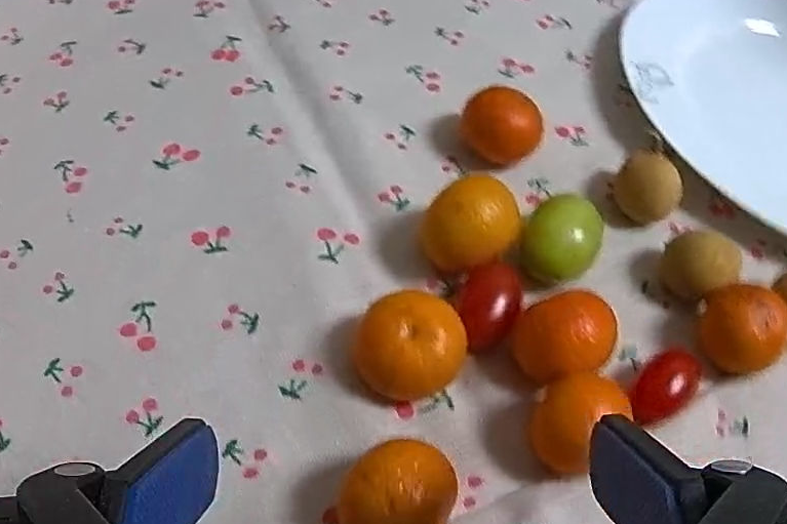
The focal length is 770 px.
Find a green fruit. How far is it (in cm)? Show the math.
Location: (562, 234)
Endpoints: (527, 221), (596, 256)
Size in the image = sqrt((596 - 527)^2 + (256 - 221)^2) = 77 px
Real size ≈ 2.7 cm
Distance = focal length * real size / size in the image = 770 * 2.7 / 77 = 27.0 cm
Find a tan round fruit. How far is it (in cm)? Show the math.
Location: (648, 188)
Endpoints: (625, 162), (671, 212)
Size in the image = sqrt((671 - 625)^2 + (212 - 162)^2) = 68 px
Real size ≈ 2.6 cm
Distance = focal length * real size / size in the image = 770 * 2.6 / 68 = 29.4 cm
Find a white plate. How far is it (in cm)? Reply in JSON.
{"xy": [751, 81], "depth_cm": 35.1}
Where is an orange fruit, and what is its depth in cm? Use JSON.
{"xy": [397, 497], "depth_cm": 18.4}
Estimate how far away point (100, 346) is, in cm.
23.2
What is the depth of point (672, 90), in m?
0.327
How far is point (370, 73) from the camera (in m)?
0.325
